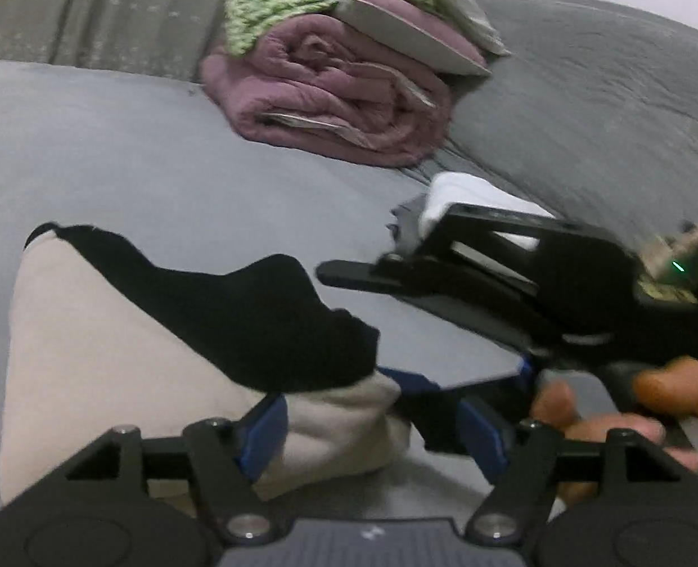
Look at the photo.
From the lens, the surface at column 563, row 178 is about 70 centimetres away.
Checking the pillow @ column 419, row 33 against the grey bed @ column 123, row 143, the one with less depth is the grey bed.
The surface at column 480, row 214 lies at roughly 16 centimetres from the camera.
